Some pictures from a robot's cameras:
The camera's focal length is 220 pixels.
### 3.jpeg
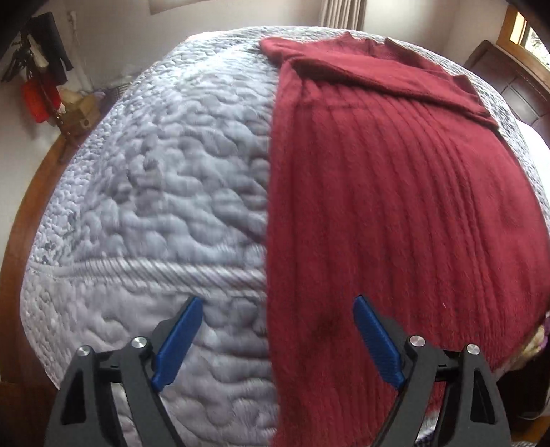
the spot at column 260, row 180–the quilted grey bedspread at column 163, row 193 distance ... 7 centimeters
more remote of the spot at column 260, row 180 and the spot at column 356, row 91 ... The spot at column 356, row 91
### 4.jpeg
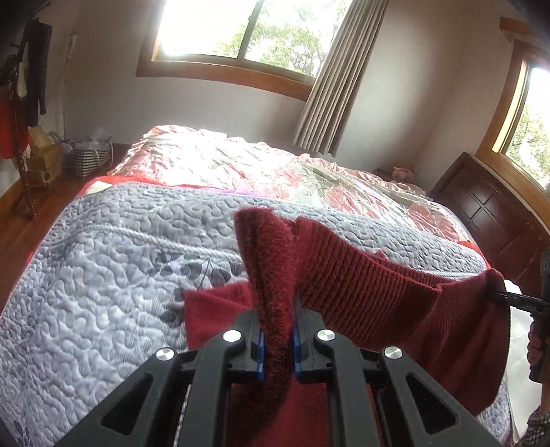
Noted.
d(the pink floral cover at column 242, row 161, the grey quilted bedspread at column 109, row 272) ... 86 centimeters
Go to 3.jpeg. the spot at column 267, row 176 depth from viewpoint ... 15 centimeters
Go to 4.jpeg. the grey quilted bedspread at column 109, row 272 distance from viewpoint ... 22 centimeters
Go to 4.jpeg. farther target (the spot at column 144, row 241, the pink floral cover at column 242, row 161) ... The pink floral cover at column 242, row 161
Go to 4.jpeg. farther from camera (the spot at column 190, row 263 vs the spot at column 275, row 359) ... The spot at column 190, row 263
